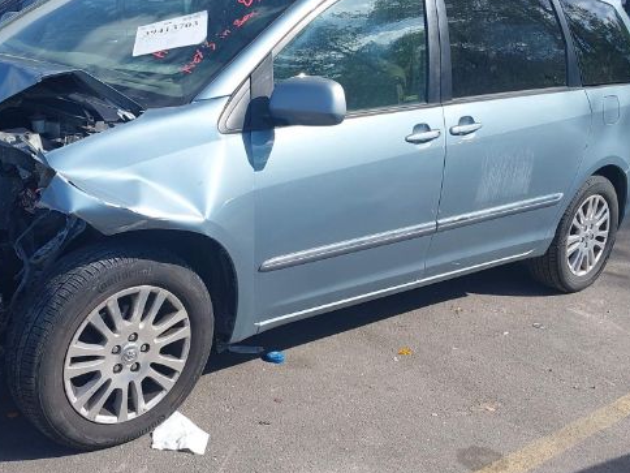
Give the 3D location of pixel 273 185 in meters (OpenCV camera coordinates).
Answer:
(-0.17, -0.21, 4.05)

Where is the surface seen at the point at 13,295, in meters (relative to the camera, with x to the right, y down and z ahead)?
(-1.11, 0.22, 3.68)

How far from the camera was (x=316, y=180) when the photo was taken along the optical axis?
4.21 metres

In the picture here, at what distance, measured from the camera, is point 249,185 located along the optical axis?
3973 millimetres

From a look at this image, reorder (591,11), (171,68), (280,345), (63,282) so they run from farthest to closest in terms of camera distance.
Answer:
(591,11) > (280,345) > (171,68) > (63,282)

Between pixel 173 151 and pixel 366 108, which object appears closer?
pixel 173 151

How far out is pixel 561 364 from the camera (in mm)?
5140

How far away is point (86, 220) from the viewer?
348 cm

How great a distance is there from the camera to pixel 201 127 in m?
3.87

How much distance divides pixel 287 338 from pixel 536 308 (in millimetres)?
1646

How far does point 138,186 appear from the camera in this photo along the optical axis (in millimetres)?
3642

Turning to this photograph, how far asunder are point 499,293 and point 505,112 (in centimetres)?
133

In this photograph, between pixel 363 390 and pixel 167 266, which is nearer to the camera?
pixel 167 266

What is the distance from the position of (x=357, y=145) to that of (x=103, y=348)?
1423mm

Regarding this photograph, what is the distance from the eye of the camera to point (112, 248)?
370cm

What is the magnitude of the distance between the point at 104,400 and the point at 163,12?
1.79 meters

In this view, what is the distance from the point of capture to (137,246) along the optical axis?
12.3 feet

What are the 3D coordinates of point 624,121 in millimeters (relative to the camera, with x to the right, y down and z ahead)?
(1860, -692, 6072)

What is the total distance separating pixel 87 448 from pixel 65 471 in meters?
0.13

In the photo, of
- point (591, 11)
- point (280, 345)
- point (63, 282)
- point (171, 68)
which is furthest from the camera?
point (591, 11)

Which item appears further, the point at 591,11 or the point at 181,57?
the point at 591,11

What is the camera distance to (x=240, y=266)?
4.04 metres

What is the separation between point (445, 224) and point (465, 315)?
89cm
